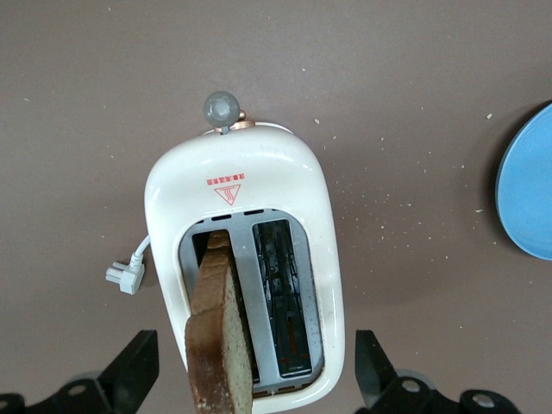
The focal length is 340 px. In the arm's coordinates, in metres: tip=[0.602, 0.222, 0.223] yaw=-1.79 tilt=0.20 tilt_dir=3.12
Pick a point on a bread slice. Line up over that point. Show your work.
Bread slice: at (217, 336)
Spot straight below the gripper: (259, 269)
Offset right in the picture ≈ -0.022 m
Offset up in the picture ≈ -0.007 m
Picture right, in the arm's axes = (cos(yaw), sin(yaw)) = (cos(-1.79), sin(-1.79)) = (-0.217, -0.976)
Picture up, in the arm's axes = (-sin(yaw), cos(yaw)) = (0.976, -0.217)
Move = offset right · picture right + offset up · picture up = -0.022 · (-0.217, -0.976) + (-0.007) · (0.976, -0.217) = (-0.002, 0.023) m
Target = tip + move = (0.602, 0.222) + (-0.002, 0.023) = (0.600, 0.245) m
Distance to move = √((-0.002)² + 0.023²) = 0.023 m
Lined up before the move (within 0.02 m)? 0.023 ≥ 0.02, so no
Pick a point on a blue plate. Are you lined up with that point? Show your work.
Blue plate: at (523, 181)
Spot straight below the gripper: (259, 269)
Offset right in the picture ≈ 0.309 m
Offset up in the picture ≈ 0.025 m
Picture right, in the arm's axes = (cos(yaw), sin(yaw)) = (cos(-1.79), sin(-1.79)) = (-0.217, -0.976)
Picture up, in the arm's axes = (-sin(yaw), cos(yaw)) = (0.976, -0.217)
Move = offset right · picture right + offset up · picture up = 0.309 · (-0.217, -0.976) + 0.025 · (0.976, -0.217) = (-0.043, -0.307) m
Target = tip + move = (0.602, 0.222) + (-0.043, -0.307) = (0.559, -0.085) m
Distance to move = √((-0.043)² + (-0.307)²) = 0.310 m
Lined up (within 0.02 m)? 0.310 ≥ 0.02, so no
